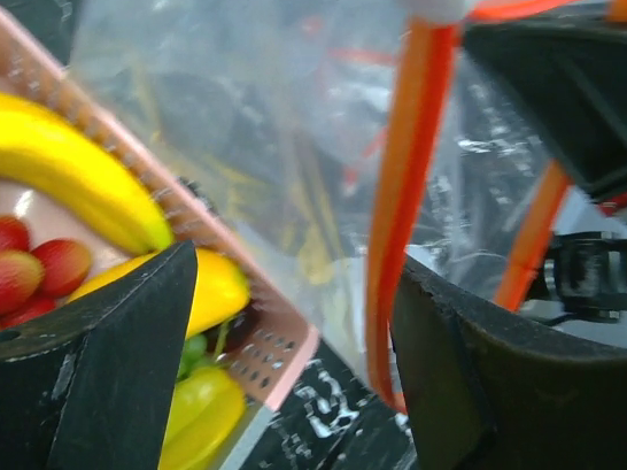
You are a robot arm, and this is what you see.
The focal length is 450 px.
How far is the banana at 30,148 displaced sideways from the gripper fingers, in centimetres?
Left 14.6 centimetres
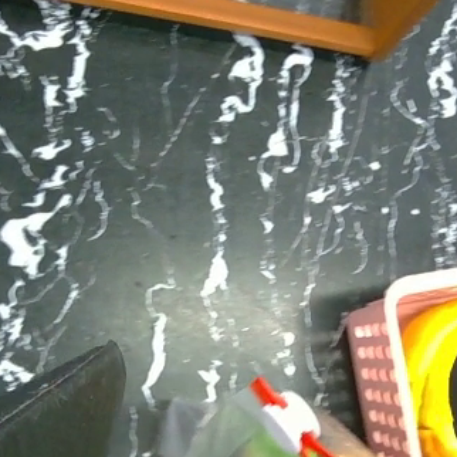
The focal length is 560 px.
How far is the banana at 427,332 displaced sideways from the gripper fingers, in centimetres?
Right 9.3 centimetres
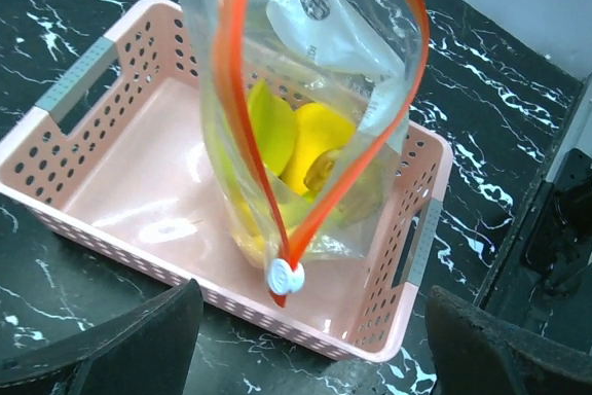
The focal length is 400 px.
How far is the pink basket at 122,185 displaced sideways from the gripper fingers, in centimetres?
Left 16.8 centimetres
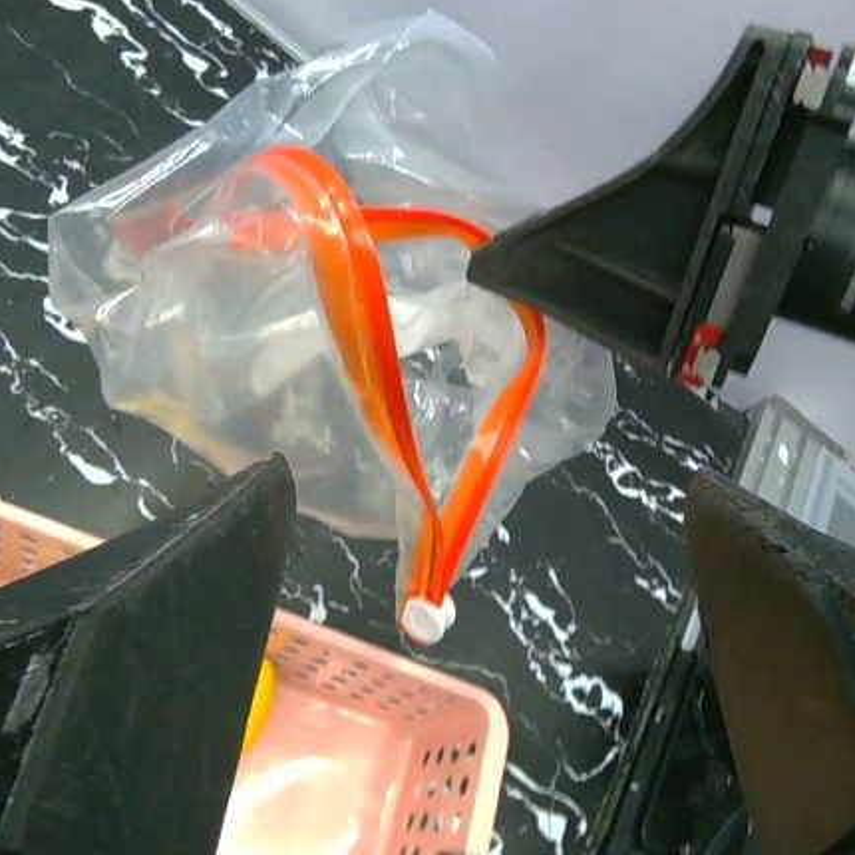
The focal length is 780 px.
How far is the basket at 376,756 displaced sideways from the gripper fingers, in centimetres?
Left 5.8 centimetres
